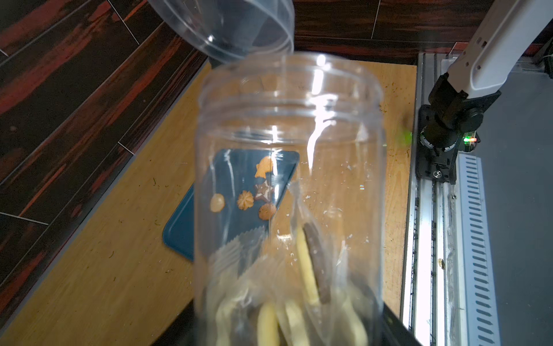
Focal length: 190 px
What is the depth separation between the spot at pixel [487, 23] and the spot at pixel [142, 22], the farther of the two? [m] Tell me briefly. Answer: Around 0.256 metres, I think.
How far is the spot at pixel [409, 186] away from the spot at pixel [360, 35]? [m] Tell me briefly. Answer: Around 0.472 metres, point to point.
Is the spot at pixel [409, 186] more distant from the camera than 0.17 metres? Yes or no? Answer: Yes
